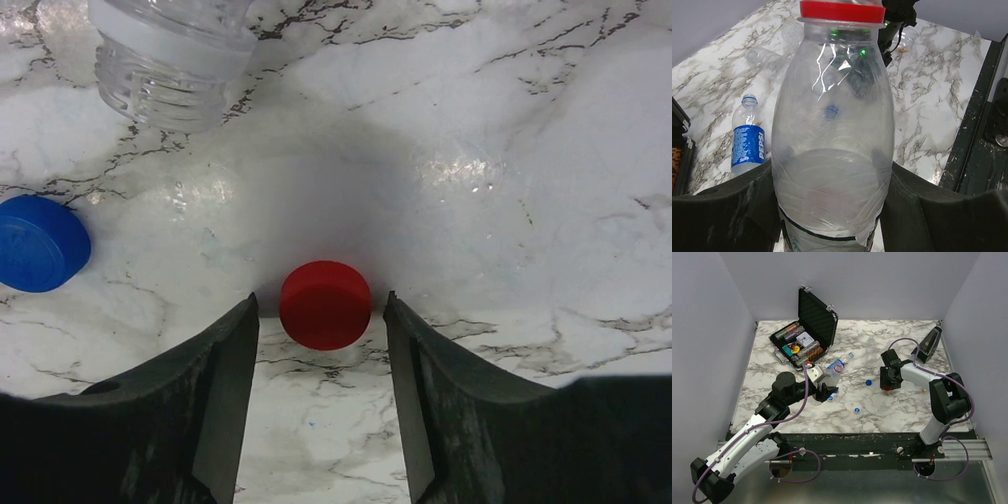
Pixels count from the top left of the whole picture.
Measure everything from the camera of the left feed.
The depth at the red cap near (324, 303) is 13.8 cm.
The red cap near (324, 303) measures 3.2 cm across.
Going straight from the uncapped bottle near (173, 63) to the red cap near (324, 303) covers 8.5 cm.
